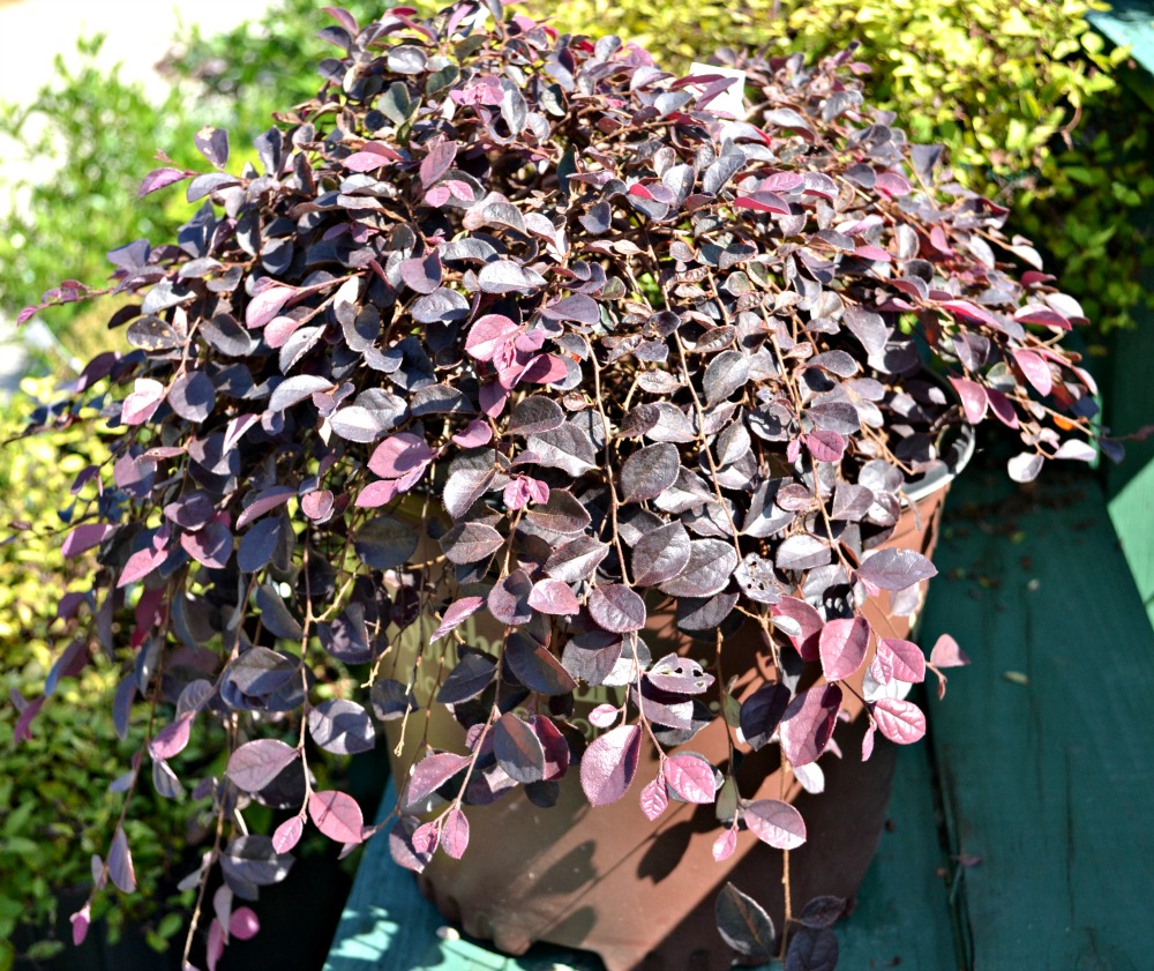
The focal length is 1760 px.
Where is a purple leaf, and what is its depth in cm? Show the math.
Position in the image: (611, 764)
Endpoints: (591, 805), (630, 725)
Size in the image = √((630 − 591)² + (805 − 725)²) = 89 px
True size ≈ 3.9 cm
Distance from the camera = focal length × true size ÷ size in the image = 1760 × 3.9 ÷ 89 = 77.1 cm
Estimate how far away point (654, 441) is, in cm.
81.4
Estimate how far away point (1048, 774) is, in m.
1.08
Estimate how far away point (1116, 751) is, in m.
1.09
